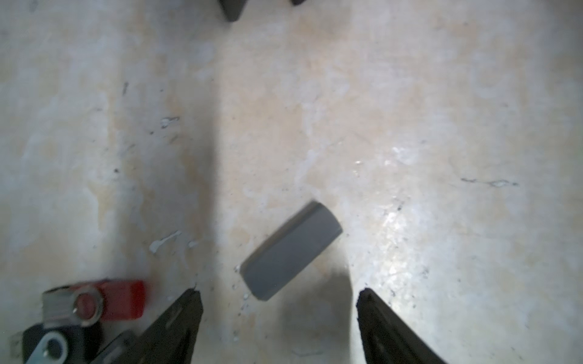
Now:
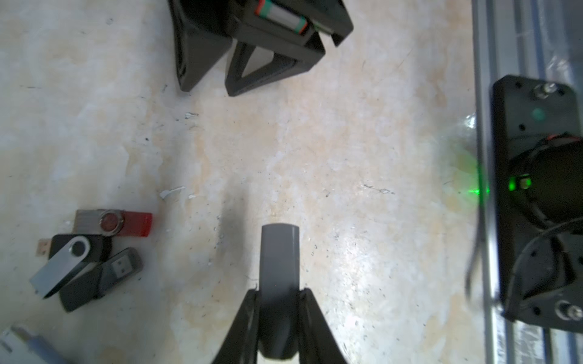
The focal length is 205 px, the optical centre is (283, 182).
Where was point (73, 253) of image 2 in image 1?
[49, 356]
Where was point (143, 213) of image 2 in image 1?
[130, 281]
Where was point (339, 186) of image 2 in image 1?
[418, 189]
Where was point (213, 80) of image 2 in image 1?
[190, 58]
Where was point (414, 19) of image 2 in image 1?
out of view
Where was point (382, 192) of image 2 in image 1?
[495, 186]
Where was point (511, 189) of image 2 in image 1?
moved
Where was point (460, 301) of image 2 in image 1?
out of view
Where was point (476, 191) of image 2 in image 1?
out of view
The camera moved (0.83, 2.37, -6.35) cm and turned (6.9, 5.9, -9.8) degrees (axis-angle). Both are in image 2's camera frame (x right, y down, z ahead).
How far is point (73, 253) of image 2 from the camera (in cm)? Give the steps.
In image 1: (49, 356)
Lens distortion: small, but non-square pixels can throw off triangulation
Depth ≈ 14.2 cm
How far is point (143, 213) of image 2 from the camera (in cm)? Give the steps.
In image 1: (130, 281)
Lens distortion: small
Corrected for the turn = (130, 281) rotated by (-6.9, -5.9, 9.8) degrees = (62, 290)
Parallax in x = 62 - 143 = -81 px
Pixels from centre = 62 - 283 = -221 px
Depth = (focal length · move right - pixels from centre · move ahead) / parallax = (205 · 0.83 - (-221) · (-6.35)) / (-81) = (170.15 - 1403.35) / (-81) = -1233.2 / (-81) = 15.2 cm
